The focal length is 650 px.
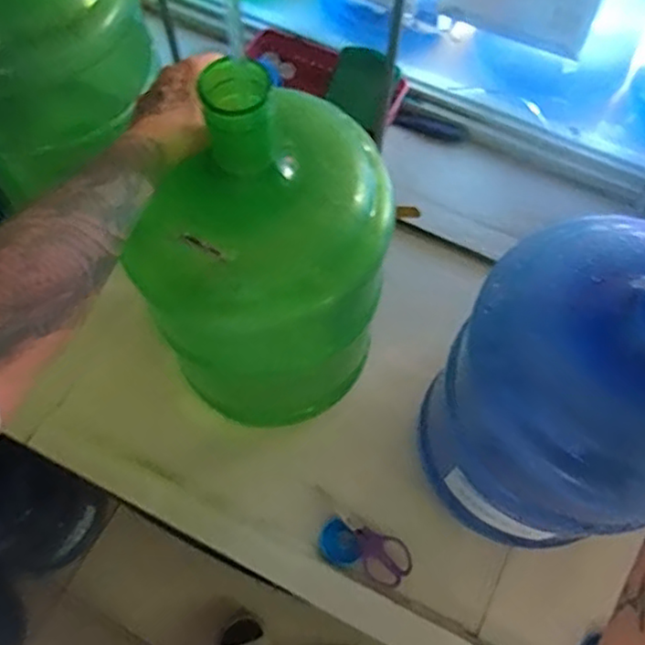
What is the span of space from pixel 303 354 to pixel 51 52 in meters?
0.398

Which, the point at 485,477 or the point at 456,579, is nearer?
the point at 485,477

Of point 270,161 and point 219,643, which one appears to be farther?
point 219,643

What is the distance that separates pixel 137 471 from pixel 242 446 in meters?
0.135

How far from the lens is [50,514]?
1.125 metres

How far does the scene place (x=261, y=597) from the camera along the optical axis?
1.343 metres

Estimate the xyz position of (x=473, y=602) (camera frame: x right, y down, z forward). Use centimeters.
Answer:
(18.1, 33.4, 77.9)

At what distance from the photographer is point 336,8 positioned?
1.095m

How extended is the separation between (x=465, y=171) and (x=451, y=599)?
2.103ft

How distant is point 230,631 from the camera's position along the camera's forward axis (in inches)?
50.94

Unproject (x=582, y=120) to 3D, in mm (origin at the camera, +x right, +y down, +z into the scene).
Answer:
(390, -303, 978)

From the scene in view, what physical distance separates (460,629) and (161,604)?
30.19 inches

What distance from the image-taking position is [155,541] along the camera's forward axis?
1.357 metres

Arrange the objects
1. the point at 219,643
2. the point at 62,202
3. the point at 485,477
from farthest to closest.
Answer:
the point at 219,643 → the point at 485,477 → the point at 62,202

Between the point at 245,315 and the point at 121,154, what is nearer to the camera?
the point at 121,154

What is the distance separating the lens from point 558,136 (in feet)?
3.260

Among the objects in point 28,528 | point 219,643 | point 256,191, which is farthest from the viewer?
point 219,643

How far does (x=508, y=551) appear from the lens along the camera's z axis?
77.9 centimetres

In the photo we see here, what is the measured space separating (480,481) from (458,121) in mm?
606

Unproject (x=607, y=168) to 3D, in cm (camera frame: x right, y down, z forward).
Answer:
(42.6, -23.0, 97.4)

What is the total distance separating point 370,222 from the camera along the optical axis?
56.2 centimetres

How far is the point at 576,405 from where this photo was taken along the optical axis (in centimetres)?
52.4

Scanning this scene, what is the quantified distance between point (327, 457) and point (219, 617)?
67.0cm
